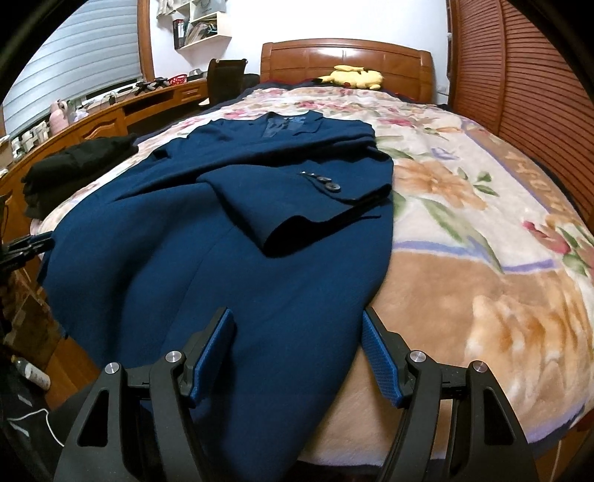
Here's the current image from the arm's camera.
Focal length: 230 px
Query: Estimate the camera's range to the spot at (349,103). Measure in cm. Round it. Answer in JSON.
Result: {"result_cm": 98}
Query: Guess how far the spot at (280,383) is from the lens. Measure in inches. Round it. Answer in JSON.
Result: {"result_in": 4}
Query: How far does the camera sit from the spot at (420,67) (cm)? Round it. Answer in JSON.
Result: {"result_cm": 136}
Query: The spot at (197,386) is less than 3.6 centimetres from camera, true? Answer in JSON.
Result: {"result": false}
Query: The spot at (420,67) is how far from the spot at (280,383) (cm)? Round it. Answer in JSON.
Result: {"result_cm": 232}
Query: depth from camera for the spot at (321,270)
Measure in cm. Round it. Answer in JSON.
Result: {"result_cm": 13}
